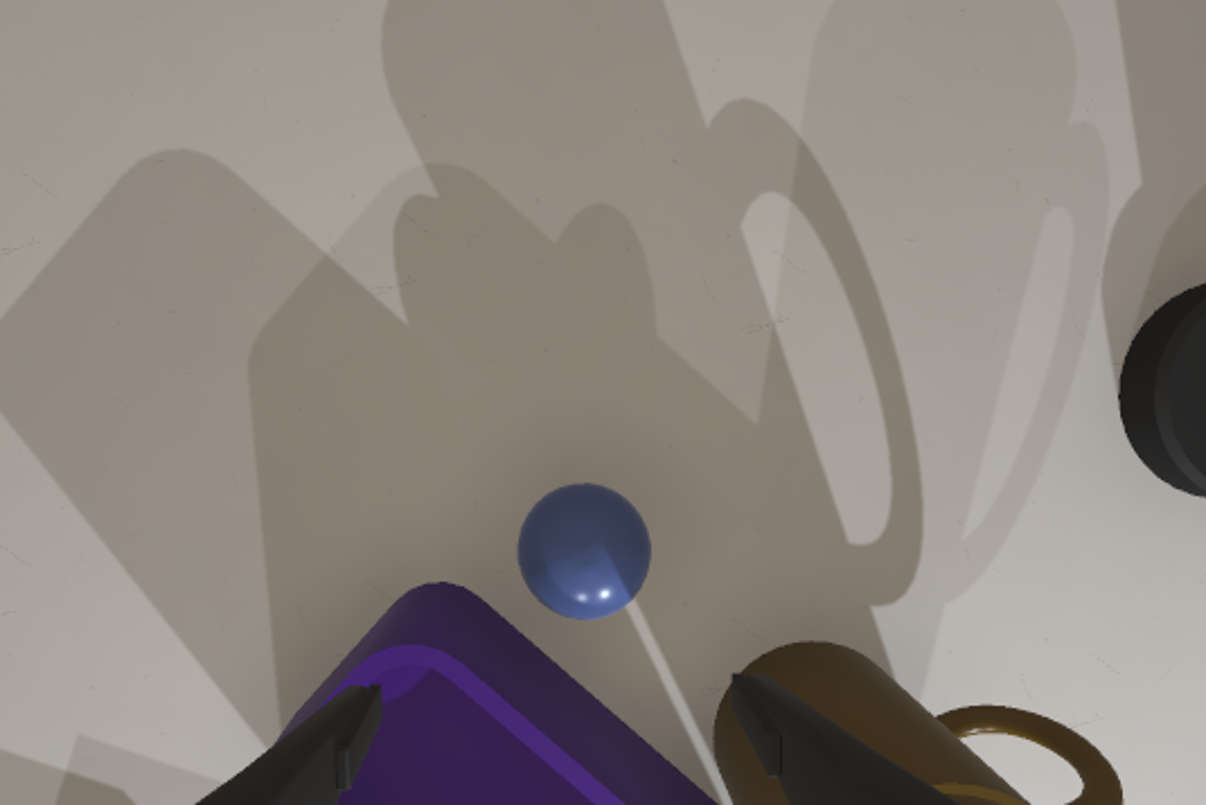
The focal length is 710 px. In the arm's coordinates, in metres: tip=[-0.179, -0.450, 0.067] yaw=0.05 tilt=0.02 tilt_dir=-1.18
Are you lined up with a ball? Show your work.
Ball: at (584, 551)
Where the gripper would land: (550, 549)
Gap right in the image ≈ 0.012 m
Gap up in the image ≈ -0.001 m
Image right, in the arm's axes = (cos(yaw), sin(yaw)) = (cos(0.05), sin(0.05)) = (0.999, 0.050)
Image up, in the arm's axes = (-sin(yaw), cos(yaw)) = (-0.050, 0.999)
Move = gap right × image right + gap up × image up = 0.012 × (0.999, 0.050) + (-0.001) × (-0.050, 0.999) = (0.012, 0.000) m
Target = tip + move = (-0.179, -0.450) + (0.012, 0.000) = (-0.167, -0.450) m
Distance to move = √(0.012² + 0.000²) = 0.012 m
Lined up (within 0.02 m)? 0.012 < 0.02, so yes
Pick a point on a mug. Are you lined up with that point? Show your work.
Mug: at (898, 731)
Where the gripper would land: (550, 549)
Gap right in the image ≈ 0.107 m
Gap up in the image ≈ -0.054 m
Image right, in the arm's axes = (cos(yaw), sin(yaw)) = (cos(0.05), sin(0.05)) = (0.999, 0.050)
Image up, in the arm's axes = (-sin(yaw), cos(yaw)) = (-0.050, 0.999)
Move = gap right × image right + gap up × image up = 0.107 × (0.999, 0.050) + (-0.054) × (-0.050, 0.999) = (0.110, -0.049) m
Target = tip + move = (-0.179, -0.450) + (0.110, -0.049) = (-0.069, -0.499) m
Distance to move = √(0.110² + (-0.049)²) = 0.120 m
Lined up (within 0.02 m)? 0.120 ≥ 0.02, so no
